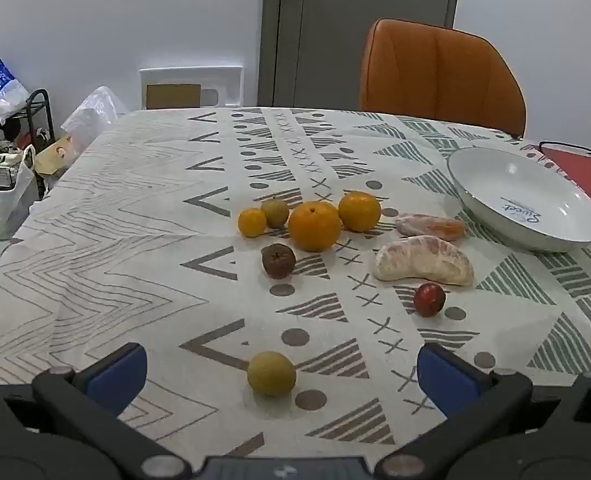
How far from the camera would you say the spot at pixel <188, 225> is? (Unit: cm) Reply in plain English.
Maybe 35 centimetres.
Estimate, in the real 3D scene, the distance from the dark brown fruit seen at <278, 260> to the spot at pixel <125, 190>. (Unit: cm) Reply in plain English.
It's about 19 centimetres.
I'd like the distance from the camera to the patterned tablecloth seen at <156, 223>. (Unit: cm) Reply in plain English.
It's roughly 35 centimetres from the lens.
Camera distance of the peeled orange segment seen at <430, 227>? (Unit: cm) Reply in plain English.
It's 36 centimetres away.
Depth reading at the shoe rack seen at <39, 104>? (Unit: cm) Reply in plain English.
I'd say 153 centimetres.
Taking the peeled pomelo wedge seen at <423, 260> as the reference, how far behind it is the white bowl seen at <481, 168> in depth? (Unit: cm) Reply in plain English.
Around 15 centimetres, I think.
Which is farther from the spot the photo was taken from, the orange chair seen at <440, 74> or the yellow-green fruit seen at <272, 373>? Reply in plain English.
The orange chair is the farther one.
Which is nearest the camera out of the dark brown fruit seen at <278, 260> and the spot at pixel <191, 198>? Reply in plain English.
The dark brown fruit seen at <278, 260>, by the look of it.
